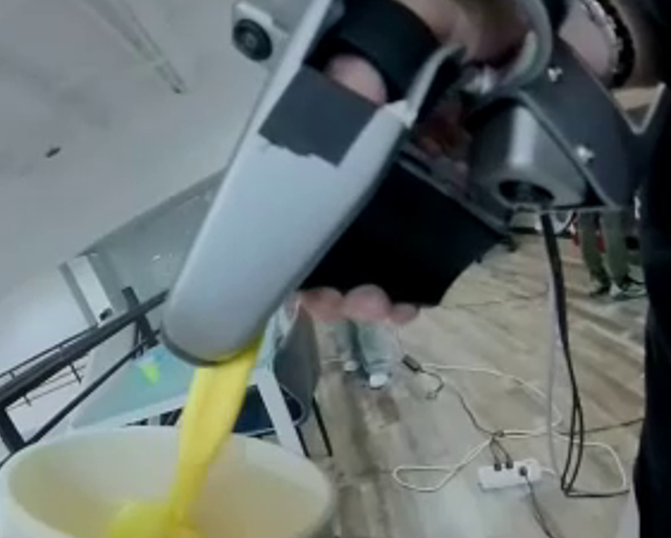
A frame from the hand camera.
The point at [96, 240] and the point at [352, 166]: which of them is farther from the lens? the point at [96, 240]
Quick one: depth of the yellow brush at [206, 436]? approximately 0.08 m
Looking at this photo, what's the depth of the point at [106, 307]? approximately 5.17 m
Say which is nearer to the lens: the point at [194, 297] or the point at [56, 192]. the point at [194, 297]
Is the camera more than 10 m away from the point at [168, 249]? no
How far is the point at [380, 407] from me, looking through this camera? approximately 2.02 m
